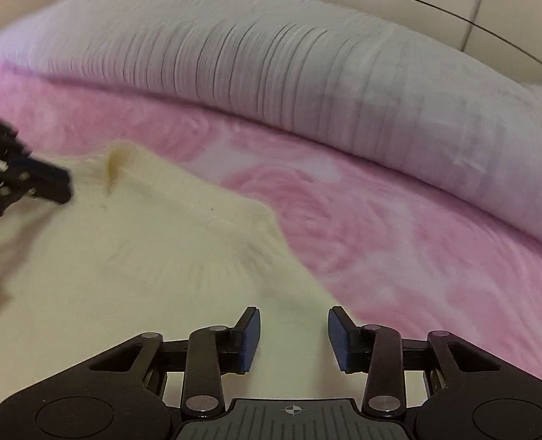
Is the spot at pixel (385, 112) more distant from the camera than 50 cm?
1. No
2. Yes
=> 1
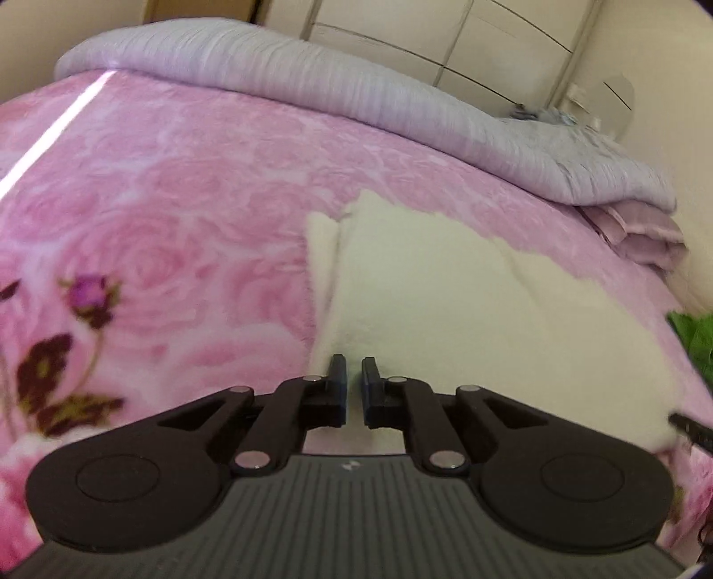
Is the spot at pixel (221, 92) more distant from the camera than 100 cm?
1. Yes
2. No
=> 2
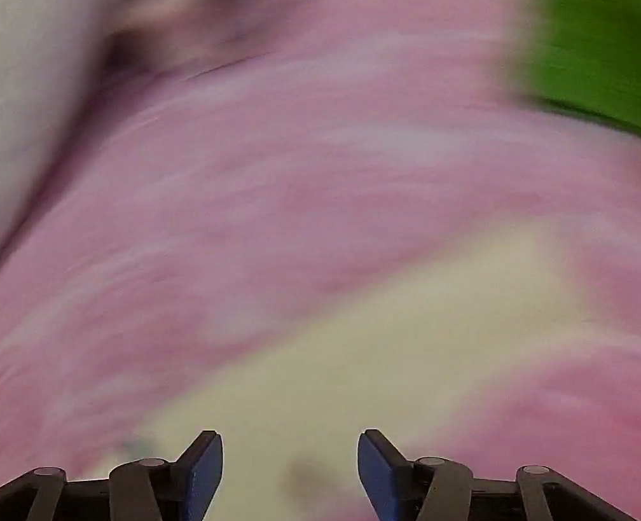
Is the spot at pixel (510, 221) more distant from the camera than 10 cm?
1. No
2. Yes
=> 2
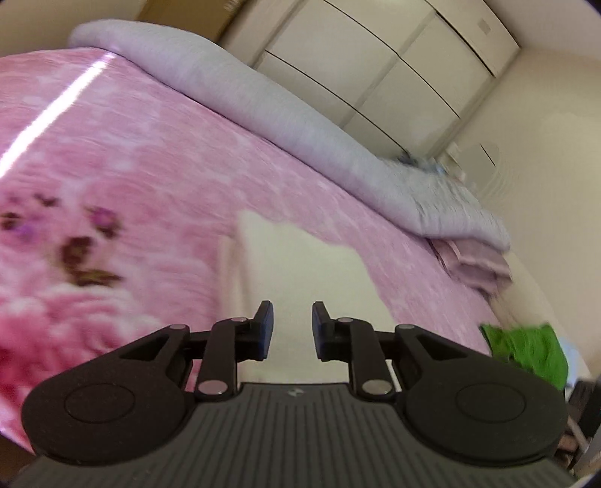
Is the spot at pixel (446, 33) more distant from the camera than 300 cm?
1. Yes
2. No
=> 2
